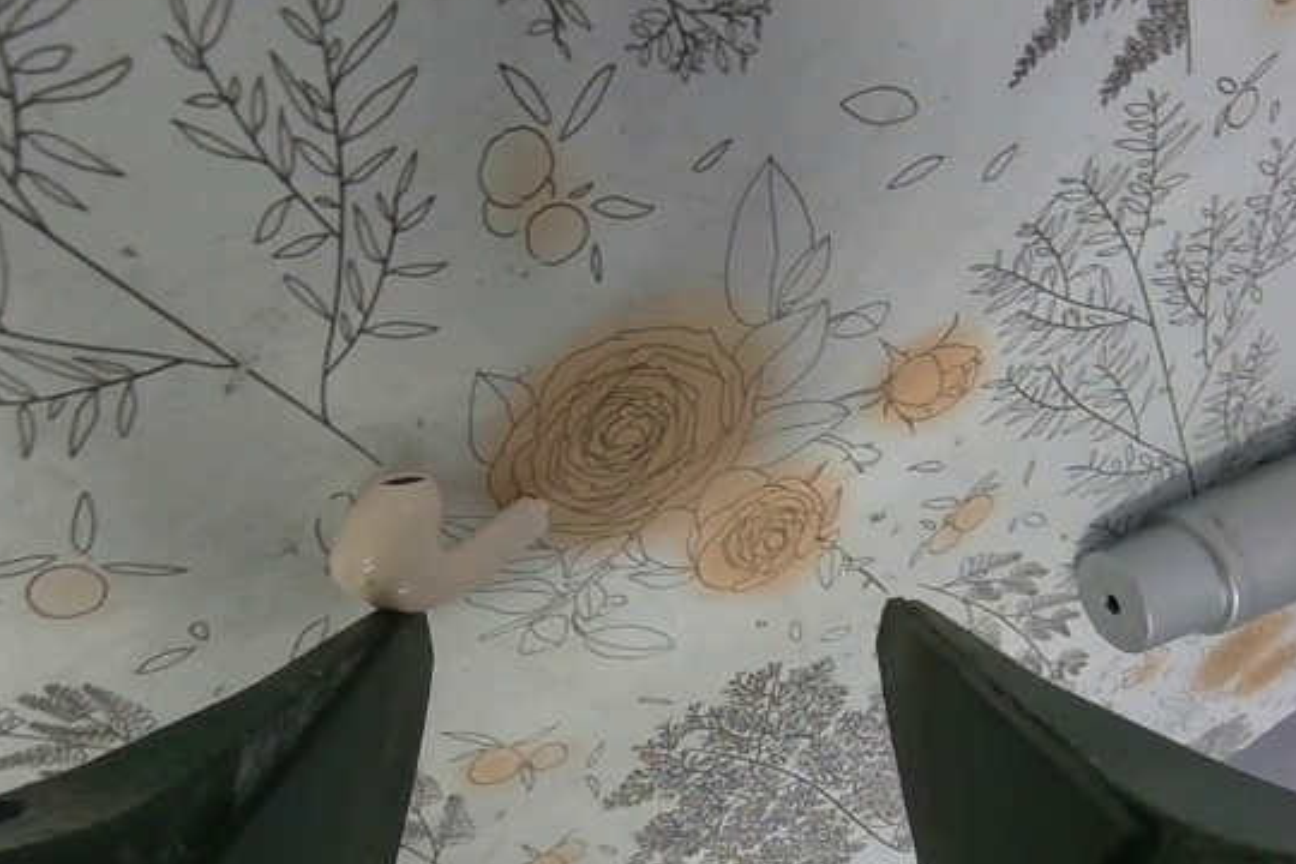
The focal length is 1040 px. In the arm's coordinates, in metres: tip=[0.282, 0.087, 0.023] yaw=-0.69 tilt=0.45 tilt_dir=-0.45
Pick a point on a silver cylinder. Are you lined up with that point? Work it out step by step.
Silver cylinder: pixel (1273, 538)
Going straight down, the gripper lands at: (594, 521)
Error right in the picture ≈ 0.153 m
Error up in the picture ≈ -0.054 m
Picture right, in the arm's axes = (cos(yaw), sin(yaw)) = (cos(-0.69), sin(-0.69)) = (0.771, -0.637)
Picture up, in the arm's axes = (-sin(yaw), cos(yaw)) = (0.637, 0.771)
Move = error right × picture right + error up × picture up = 0.153 × (0.771, -0.637) + (-0.054) × (0.637, 0.771) = (0.084, -0.139) m
New position = tip + move = (0.282, 0.087) + (0.084, -0.139) = (0.366, -0.052) m
Distance to move = √(0.084² + (-0.139)²) = 0.162 m
Lined up (within 0.02 m)? 0.162 ≥ 0.02, so no
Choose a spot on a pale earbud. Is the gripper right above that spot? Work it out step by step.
Pale earbud: pixel (397, 570)
Going straight down, the gripper lands at: (594, 521)
Error right in the picture ≈ -0.032 m
Error up in the picture ≈ 0.010 m (measured in the arm's xy plane; from this camera angle, the point appears below the landing spot)
Picture right, in the arm's axes = (cos(yaw), sin(yaw)) = (cos(-0.69), sin(-0.69)) = (0.771, -0.637)
Picture up, in the arm's axes = (-sin(yaw), cos(yaw)) = (0.637, 0.771)
Move = error right × picture right + error up × picture up = -0.032 × (0.771, -0.637) + 0.010 × (0.637, 0.771) = (-0.018, 0.028) m
New position = tip + move = (0.282, 0.087) + (-0.018, 0.028) = (0.264, 0.115) m
Distance to move = √((-0.018)² + 0.028²) = 0.033 m
Lined up (within 0.02 m)? 0.033 ≥ 0.02, so no
